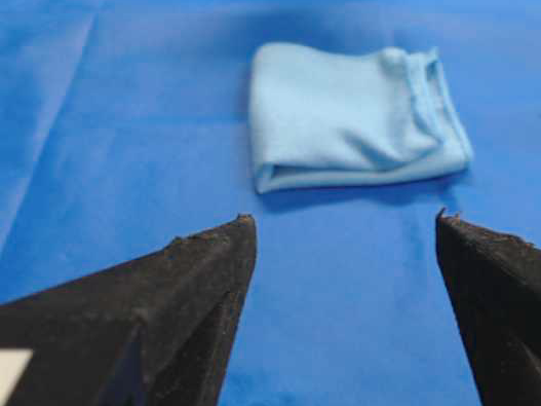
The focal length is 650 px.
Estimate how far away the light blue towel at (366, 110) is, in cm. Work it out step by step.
True span ≈ 15.2 cm
Edges: (248, 119), (453, 104)
Span in pixels = √((453 - 248)² + (119 - 104)²) = 206 px
Depth = focal length · true span / span in pixels = 650 · 15.2 / 206 = 48.0 cm
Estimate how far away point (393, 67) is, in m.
0.523
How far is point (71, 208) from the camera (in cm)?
42.5
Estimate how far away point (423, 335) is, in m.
0.355
